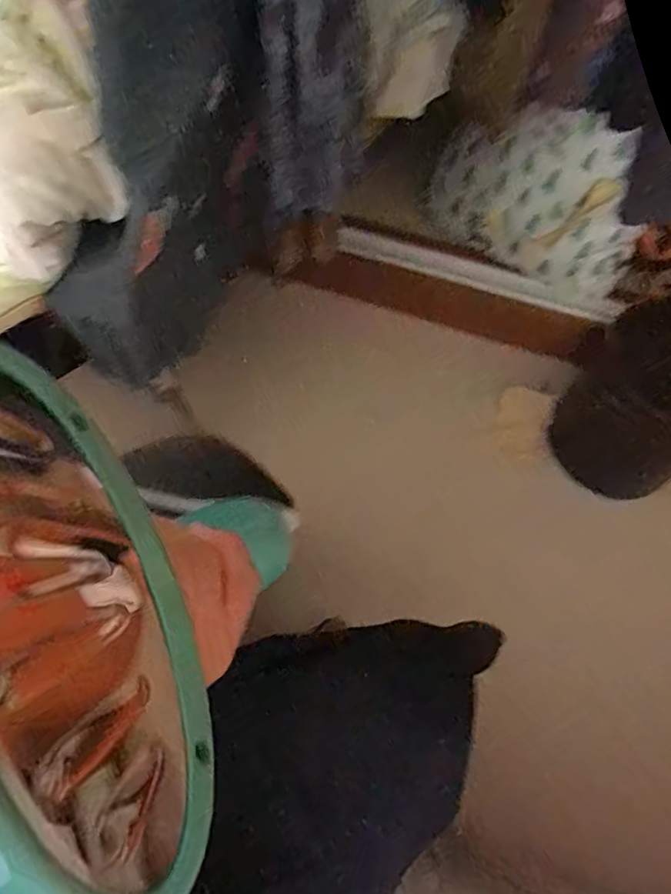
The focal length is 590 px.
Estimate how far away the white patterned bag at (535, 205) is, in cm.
96.0
